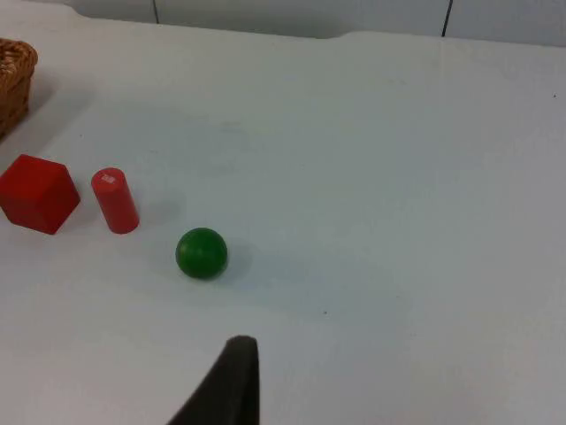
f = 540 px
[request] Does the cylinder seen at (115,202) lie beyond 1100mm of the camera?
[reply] no
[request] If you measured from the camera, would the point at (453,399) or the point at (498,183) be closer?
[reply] point at (453,399)
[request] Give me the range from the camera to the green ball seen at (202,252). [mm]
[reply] 447
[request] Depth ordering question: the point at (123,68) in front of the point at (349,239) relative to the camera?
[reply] no
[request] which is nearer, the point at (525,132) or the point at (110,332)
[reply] point at (110,332)
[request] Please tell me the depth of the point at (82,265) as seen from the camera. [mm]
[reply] 483
